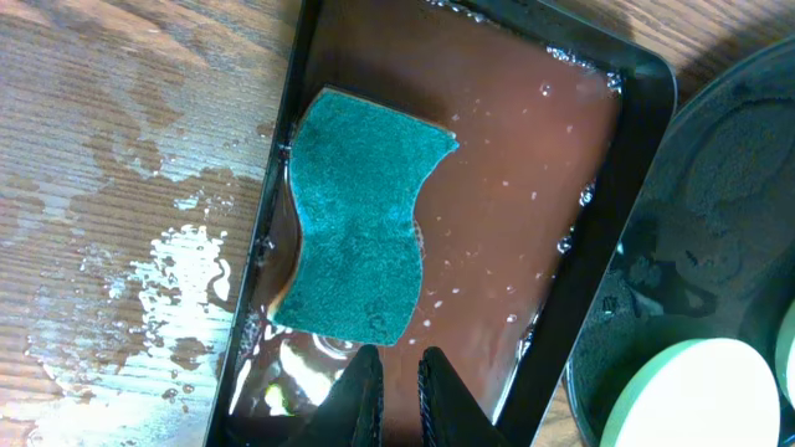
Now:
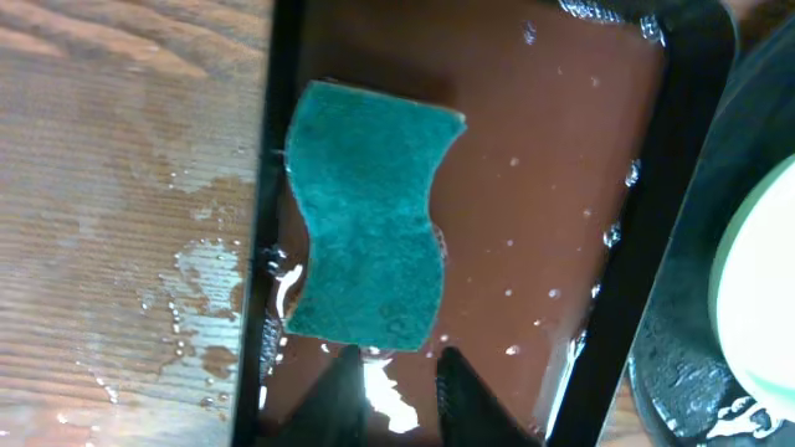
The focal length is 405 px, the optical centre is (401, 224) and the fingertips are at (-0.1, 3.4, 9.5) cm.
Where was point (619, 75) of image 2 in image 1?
[584, 114]
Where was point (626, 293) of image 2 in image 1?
[572, 299]
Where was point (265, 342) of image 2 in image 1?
[244, 335]
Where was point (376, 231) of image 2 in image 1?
[369, 233]
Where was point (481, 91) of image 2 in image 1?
[470, 114]
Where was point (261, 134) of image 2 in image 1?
[267, 132]
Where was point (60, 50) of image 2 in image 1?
[44, 17]
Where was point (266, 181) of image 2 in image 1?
[269, 178]
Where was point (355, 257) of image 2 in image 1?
[346, 256]
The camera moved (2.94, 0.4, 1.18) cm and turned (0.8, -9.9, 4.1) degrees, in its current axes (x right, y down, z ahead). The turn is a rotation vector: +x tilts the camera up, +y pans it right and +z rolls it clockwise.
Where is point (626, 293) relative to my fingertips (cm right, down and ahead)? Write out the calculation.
Same point in image 1: (572, 299)
Lens distortion: small
Corrected for the turn = (572, 299) rotated by (-0.8, 9.9, -4.1) degrees = (668, 296)
Shift in x = 668 − 626 = 42 px
Pixels from centre = 668 − 401 = 267 px
Depth = (focal length × move right − pixels from centre × move ahead) ÷ shift = (405 × 2.94 − 267 × 1.18) ÷ 42 = (1190.7 − 315.06) ÷ 42 = 875.64 ÷ 42 = 20.8 cm
Right of the camera ≈ 11.7 cm
Down from the camera ≈ 3.6 cm
Offset = (right, down, depth) − fingertips = (11.7, 3.6, 20.8) − (-0.1, 3.4, 9.5) = (11.8, 0.2, 11.3) cm
If I closed now, would that point be between the fingertips? no
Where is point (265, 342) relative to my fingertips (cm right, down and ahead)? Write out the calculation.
Same point in image 1: (244, 335)
Lens distortion: small
Corrected for the turn = (244, 335) rotated by (-0.8, 9.9, -4.1) degrees = (328, 344)
Shift in x = 328 − 265 = 63 px
Pixels from centre = 328 − 401 = -73 px
Depth = (focal length × move right − pixels from centre × move ahead) ÷ shift = (405 × 2.94 − (-73) × 1.18) ÷ 63 = (1190.7 − (-86.14)) ÷ 63 = 1276.84 ÷ 63 = 20.3 cm
Right of the camera = (x − centre x) × depth ÷ focal length = (265 − 401) × 20.3 ÷ 405 = -6.8 cm
Down from the camera = (y − centre y) × depth ÷ focal length = (342 − 224) × 20.3 ÷ 405 = 5.9 cm
Offset = (right, down, depth) − fingertips = (-6.8, 5.9, 20.3) − (-0.1, 3.4, 9.5) = (-6.7, 2.5, 10.8) cm
If I closed now, would that point be between the fingertips? no
